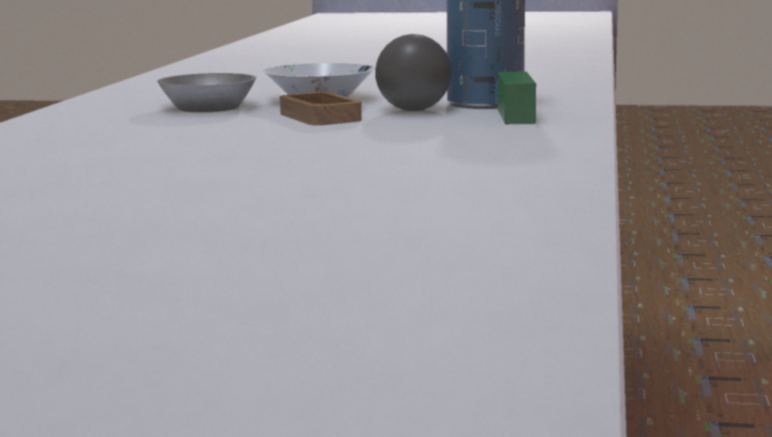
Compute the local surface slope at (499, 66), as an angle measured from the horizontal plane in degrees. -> approximately 90°
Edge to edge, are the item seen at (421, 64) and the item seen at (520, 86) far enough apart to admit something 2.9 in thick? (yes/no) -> no
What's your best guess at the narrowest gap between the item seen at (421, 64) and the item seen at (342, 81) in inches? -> approximately 1.2 in
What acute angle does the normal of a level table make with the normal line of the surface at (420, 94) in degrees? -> approximately 63°
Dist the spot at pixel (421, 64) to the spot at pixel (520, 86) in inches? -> approximately 3.9 in
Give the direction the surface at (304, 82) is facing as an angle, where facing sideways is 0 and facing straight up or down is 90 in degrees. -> approximately 44°
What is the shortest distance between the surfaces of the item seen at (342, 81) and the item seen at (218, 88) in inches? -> approximately 0.4 in
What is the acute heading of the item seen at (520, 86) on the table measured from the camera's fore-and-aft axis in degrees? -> approximately 1°
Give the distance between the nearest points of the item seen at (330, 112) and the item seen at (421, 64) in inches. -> approximately 1.2 in
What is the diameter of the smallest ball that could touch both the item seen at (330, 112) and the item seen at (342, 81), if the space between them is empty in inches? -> approximately 0.5 in
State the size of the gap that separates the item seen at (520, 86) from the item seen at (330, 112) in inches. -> approximately 4.9 in
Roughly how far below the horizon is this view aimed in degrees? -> approximately 14°
